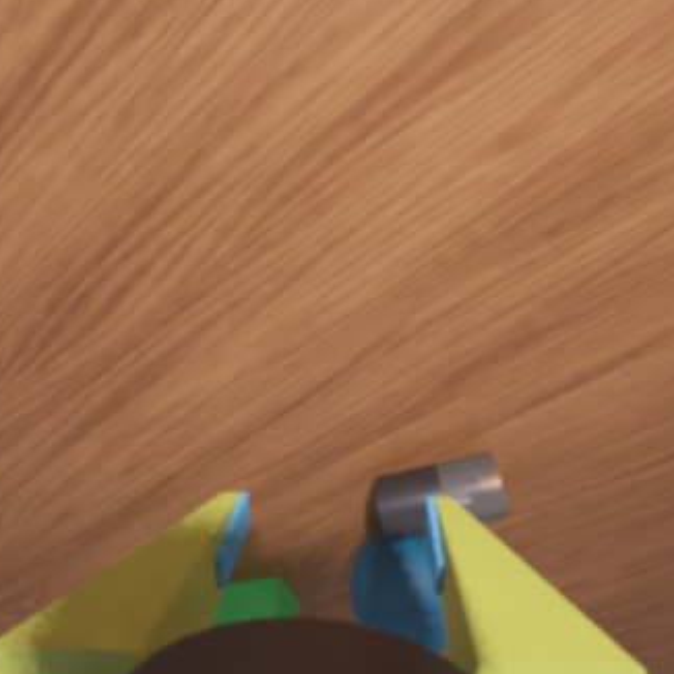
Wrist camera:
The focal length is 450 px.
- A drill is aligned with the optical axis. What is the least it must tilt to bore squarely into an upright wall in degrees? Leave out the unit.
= 50
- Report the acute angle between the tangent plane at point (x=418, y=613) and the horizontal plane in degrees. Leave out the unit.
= 49
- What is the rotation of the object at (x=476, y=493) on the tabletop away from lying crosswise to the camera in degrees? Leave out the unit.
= 18
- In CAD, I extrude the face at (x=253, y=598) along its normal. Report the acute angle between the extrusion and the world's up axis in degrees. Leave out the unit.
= 90
